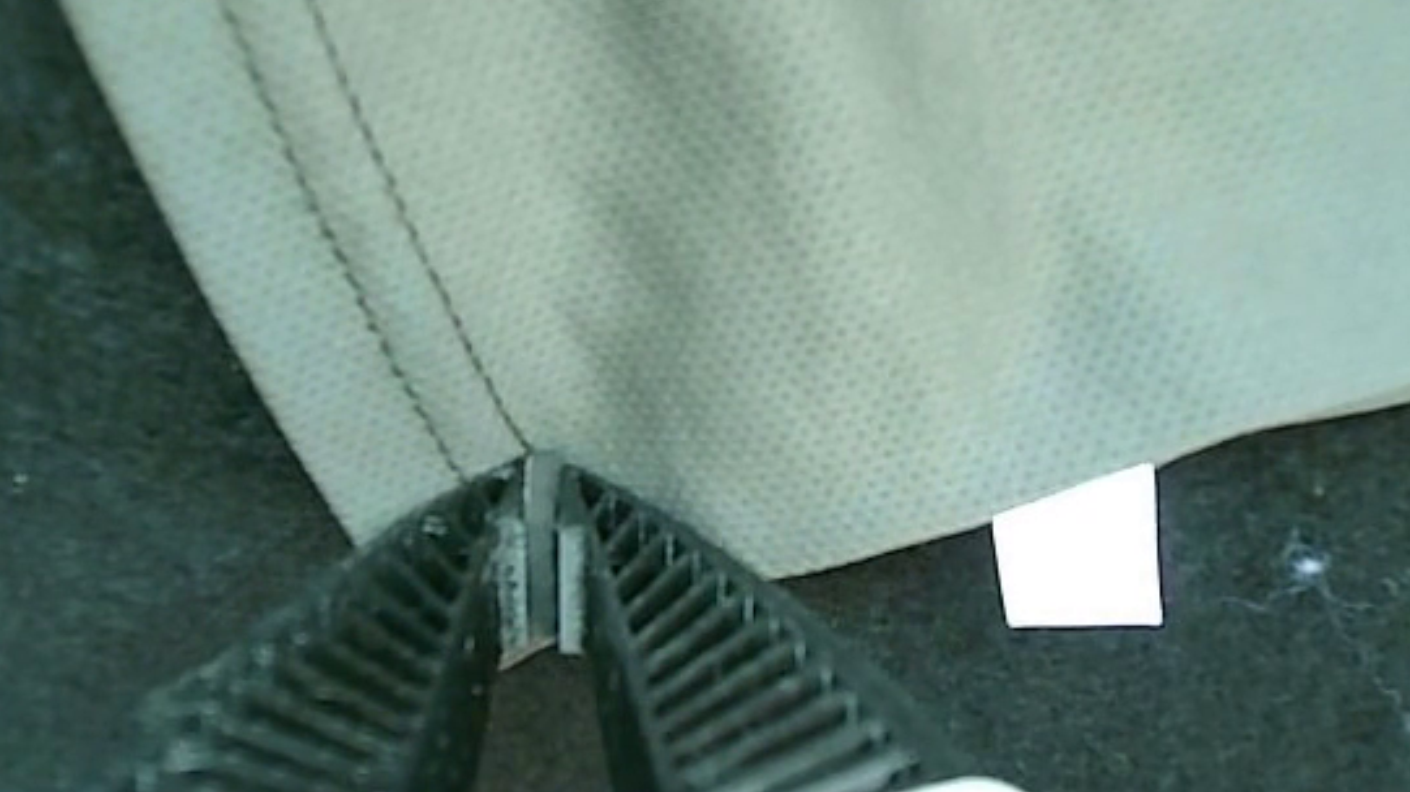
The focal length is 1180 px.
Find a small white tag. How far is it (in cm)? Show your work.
Position in the image: (1077, 551)
Edge pixels: (997, 552), (1156, 545)
Apparent span = √((1156 - 997)² + (552 - 545)²) = 159 px
Actual span ≈ 1.9 cm
Depth = focal length · actual span / apparent span = 1180 · 1.9 / 159 = 14.1 cm
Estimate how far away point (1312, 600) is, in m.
0.145
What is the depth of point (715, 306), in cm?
14.0
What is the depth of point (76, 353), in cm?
13.1
